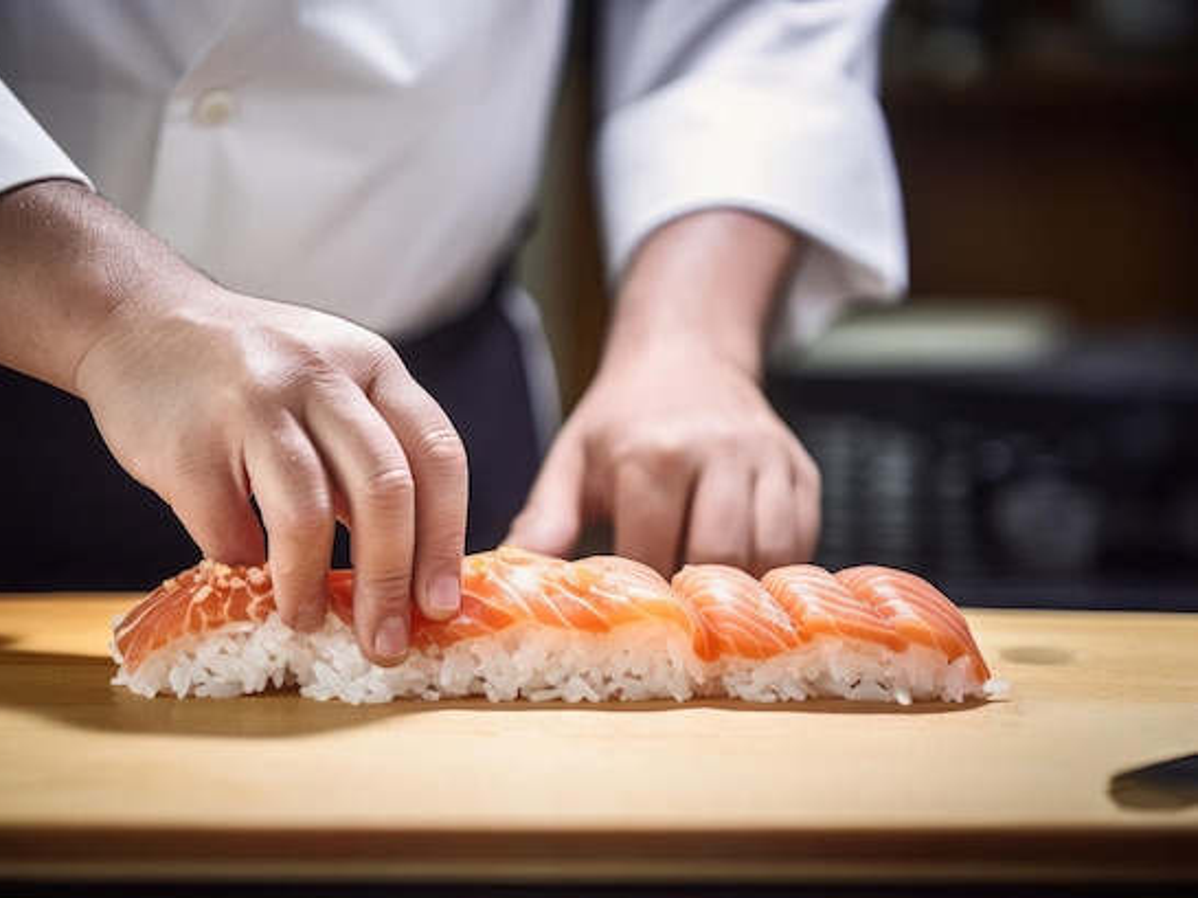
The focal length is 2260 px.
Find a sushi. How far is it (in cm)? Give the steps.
Pixel: (571, 640)
Endpoints: (110, 646), (973, 640)
Span in the image = √((973 − 110)² + (646 − 640)²) = 863 px
Physical span ≈ 26.0 cm
Depth = focal length × physical span ÷ span in the image = 2260 × 26.0 ÷ 863 = 68.1 cm
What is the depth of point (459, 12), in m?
0.851
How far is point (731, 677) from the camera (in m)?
0.685
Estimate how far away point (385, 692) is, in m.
0.672
